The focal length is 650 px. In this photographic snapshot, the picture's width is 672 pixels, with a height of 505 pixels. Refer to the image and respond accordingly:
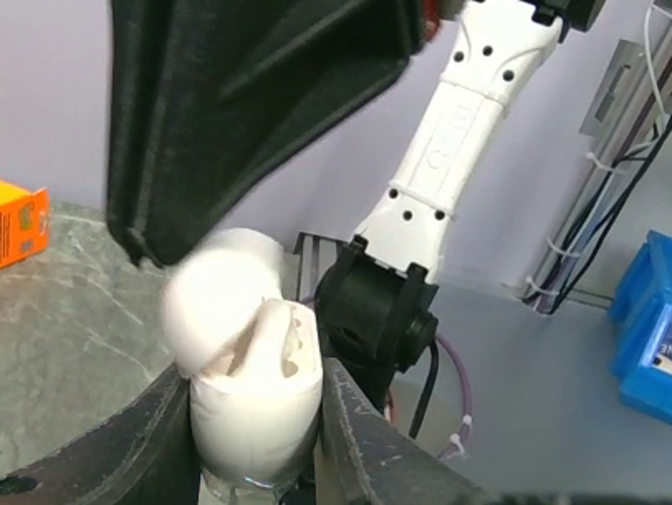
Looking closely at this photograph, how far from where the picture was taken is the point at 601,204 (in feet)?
2.424

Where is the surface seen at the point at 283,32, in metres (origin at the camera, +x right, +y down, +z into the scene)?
(-0.011, -0.045, 0.136)

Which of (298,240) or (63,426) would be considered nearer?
(63,426)

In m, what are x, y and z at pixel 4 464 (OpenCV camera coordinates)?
(-0.221, 0.141, 0.407)

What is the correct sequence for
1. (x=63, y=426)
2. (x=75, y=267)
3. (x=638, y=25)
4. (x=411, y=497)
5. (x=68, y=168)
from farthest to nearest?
(x=68, y=168), (x=638, y=25), (x=75, y=267), (x=63, y=426), (x=411, y=497)

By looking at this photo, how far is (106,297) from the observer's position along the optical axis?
0.593 metres

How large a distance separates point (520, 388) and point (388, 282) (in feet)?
0.862

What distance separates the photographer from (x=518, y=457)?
556mm

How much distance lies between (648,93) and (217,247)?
2.193 ft

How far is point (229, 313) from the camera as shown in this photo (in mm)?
117

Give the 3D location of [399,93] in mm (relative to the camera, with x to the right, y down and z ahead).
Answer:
(69, -173, 727)

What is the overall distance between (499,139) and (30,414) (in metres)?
0.561

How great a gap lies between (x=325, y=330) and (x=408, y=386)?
0.153 meters

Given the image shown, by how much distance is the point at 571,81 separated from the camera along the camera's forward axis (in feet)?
2.373

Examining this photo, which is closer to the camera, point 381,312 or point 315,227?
point 381,312

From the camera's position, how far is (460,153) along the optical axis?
0.452 m

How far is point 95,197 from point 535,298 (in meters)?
0.548

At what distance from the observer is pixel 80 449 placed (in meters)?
0.083

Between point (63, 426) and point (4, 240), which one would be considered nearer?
point (63, 426)

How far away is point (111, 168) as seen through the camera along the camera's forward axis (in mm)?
132

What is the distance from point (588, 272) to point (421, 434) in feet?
1.348

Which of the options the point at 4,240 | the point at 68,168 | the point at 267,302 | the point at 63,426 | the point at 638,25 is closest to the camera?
the point at 267,302

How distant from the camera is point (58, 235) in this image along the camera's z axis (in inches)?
25.88
